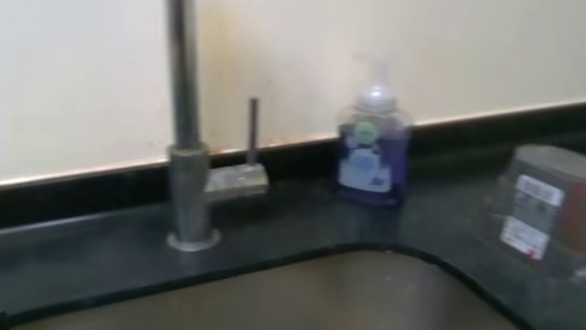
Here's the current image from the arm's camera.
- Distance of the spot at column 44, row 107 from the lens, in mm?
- About 429 millimetres.
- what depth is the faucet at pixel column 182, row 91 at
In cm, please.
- 38.5 centimetres, roughly.
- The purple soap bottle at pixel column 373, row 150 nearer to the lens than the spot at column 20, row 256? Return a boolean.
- false
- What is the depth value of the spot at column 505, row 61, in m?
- 0.698 metres or so.
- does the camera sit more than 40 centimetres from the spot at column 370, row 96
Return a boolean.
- true
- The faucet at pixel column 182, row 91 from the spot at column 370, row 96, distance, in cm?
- The distance is about 21.6 centimetres.
